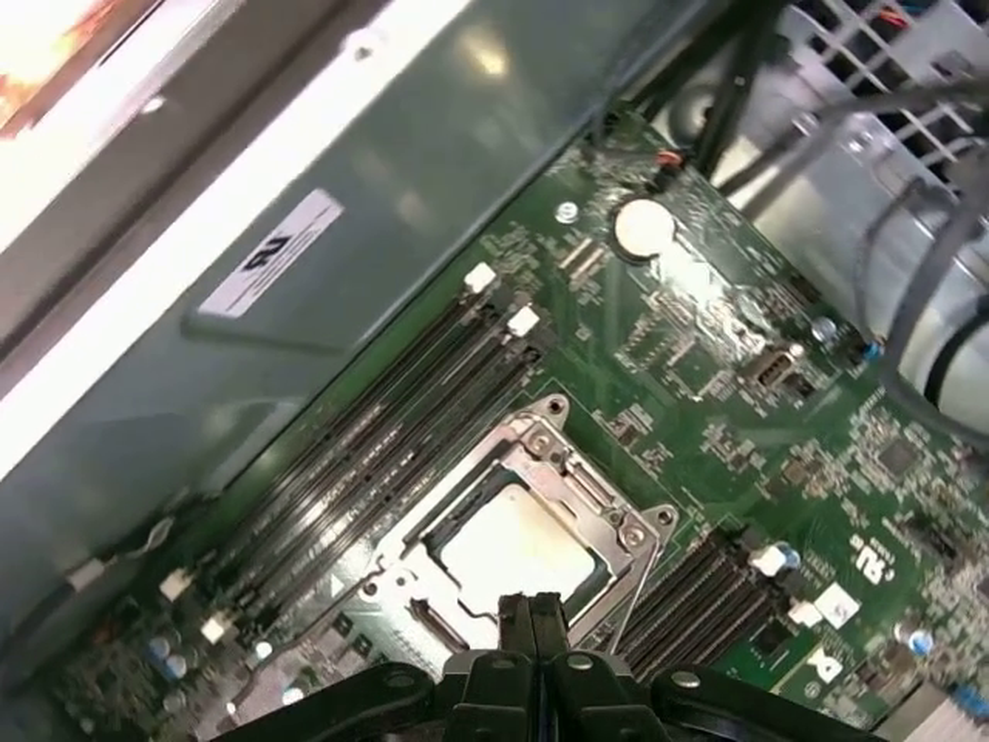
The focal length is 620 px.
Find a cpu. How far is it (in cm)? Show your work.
Position in the image: (518, 551)
Edge pixels: (469, 608), (556, 521)
Span in pixels = √((556 − 469)² + (608 − 521)²) = 123 px
Physical span ≈ 4.3 cm
Depth = focal length × physical span ÷ span in pixels = 620 × 4.3 ÷ 123 = 21.7 cm
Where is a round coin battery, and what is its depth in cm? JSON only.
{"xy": [642, 228], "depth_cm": 21.5}
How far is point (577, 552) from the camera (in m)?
0.212
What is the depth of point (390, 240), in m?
0.156
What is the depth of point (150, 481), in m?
0.160
